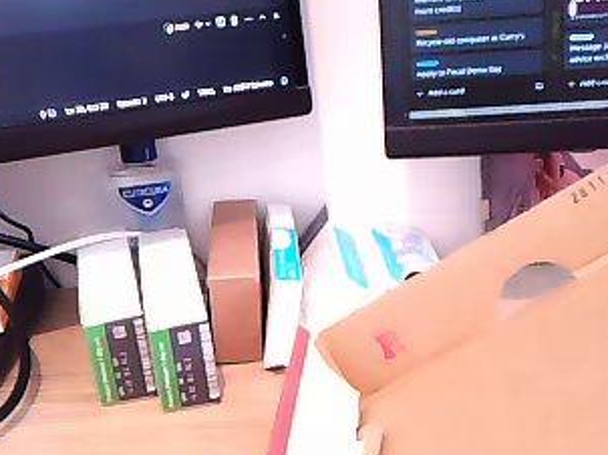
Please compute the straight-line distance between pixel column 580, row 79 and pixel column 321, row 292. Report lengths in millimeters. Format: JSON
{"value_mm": 179}
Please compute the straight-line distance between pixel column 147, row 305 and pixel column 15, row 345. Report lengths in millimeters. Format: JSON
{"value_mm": 109}
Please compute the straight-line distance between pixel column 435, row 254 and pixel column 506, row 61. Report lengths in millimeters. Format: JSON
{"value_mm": 158}
